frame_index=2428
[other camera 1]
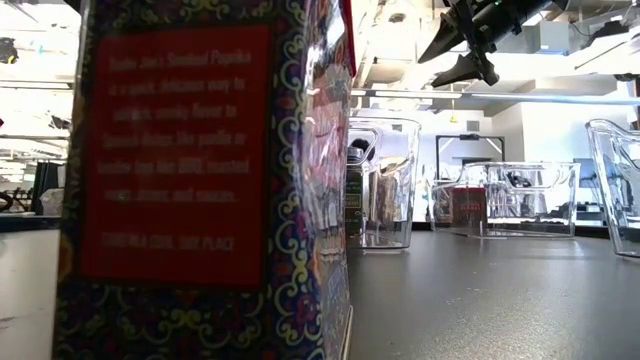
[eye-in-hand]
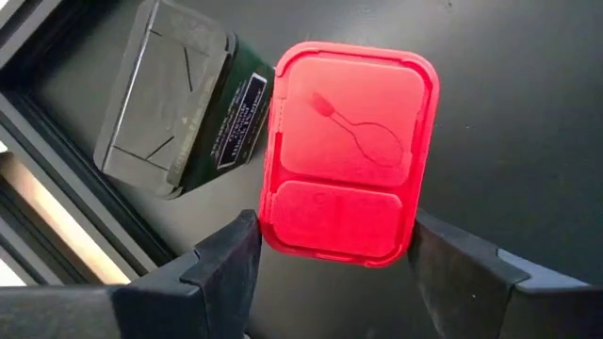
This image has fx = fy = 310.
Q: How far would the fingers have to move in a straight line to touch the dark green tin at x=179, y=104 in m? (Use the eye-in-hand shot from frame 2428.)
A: approximately 0.07 m
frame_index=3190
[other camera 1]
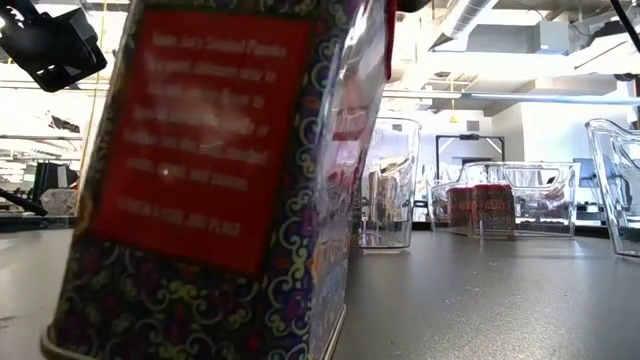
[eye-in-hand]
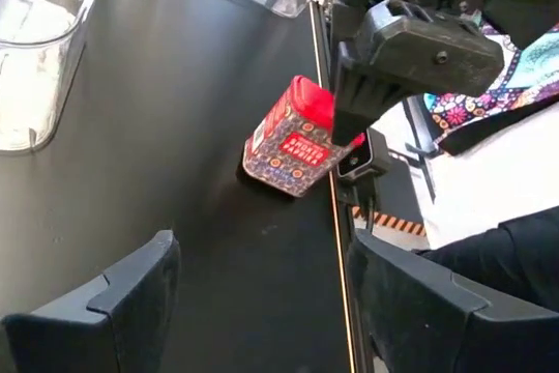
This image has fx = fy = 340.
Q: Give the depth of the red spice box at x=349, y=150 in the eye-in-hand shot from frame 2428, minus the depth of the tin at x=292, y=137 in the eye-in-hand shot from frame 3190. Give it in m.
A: -0.17 m
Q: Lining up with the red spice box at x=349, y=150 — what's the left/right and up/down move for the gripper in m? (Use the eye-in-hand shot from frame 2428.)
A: right 0.00 m; up 0.03 m
